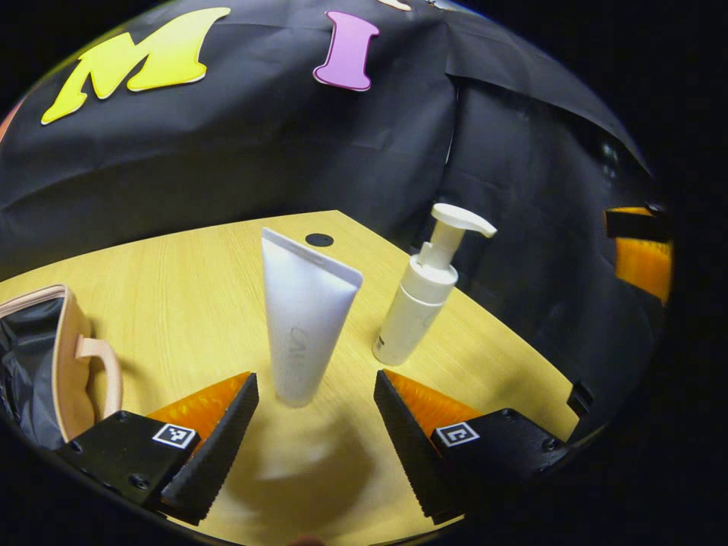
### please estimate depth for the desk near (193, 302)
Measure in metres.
roughly 0.23 m

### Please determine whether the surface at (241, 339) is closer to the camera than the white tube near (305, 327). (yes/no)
no

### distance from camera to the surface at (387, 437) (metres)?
roughly 0.17 m

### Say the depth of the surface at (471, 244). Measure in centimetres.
roughly 70 cm

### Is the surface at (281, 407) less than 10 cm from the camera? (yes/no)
no

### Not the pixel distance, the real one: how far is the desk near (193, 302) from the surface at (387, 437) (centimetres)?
roughly 27 cm

